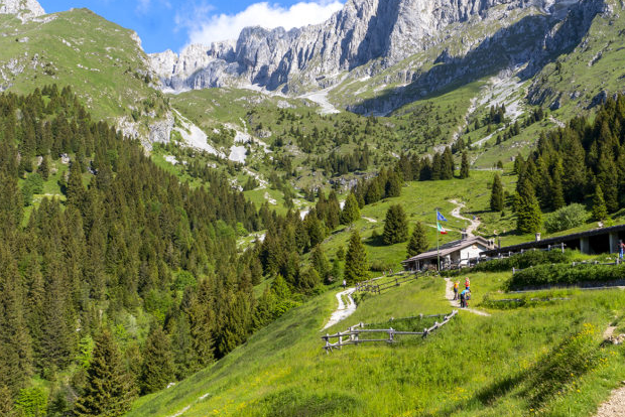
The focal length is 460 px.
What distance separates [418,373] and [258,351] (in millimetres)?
31780

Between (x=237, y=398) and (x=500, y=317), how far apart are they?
16.2 metres

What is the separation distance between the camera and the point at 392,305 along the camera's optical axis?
4333cm

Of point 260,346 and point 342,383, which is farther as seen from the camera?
point 260,346

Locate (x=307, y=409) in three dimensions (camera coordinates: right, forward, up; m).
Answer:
(-0.26, 20.02, -8.32)

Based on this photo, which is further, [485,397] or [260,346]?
[260,346]

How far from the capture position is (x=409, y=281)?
197 ft

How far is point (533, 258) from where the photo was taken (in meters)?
46.4

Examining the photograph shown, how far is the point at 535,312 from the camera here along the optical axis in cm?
2745

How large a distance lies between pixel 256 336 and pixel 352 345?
1478 inches

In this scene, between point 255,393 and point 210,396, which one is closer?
point 255,393

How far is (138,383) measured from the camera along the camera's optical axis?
77.0m

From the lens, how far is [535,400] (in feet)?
42.1

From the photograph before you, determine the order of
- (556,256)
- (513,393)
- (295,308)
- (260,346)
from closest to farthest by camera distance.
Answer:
(513,393) < (556,256) < (260,346) < (295,308)

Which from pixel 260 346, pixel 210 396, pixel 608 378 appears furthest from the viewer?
pixel 260 346

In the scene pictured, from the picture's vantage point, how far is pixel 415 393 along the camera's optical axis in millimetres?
19828

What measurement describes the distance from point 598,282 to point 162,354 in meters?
65.8

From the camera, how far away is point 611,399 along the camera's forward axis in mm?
11481

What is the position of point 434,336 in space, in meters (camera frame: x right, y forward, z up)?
(6.67, 26.53, -7.02)

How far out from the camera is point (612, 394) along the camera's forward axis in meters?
11.7

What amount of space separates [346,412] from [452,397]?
4156 mm

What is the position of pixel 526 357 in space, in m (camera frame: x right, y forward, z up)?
(8.50, 19.45, -5.88)

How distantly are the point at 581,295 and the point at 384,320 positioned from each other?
42.5 feet
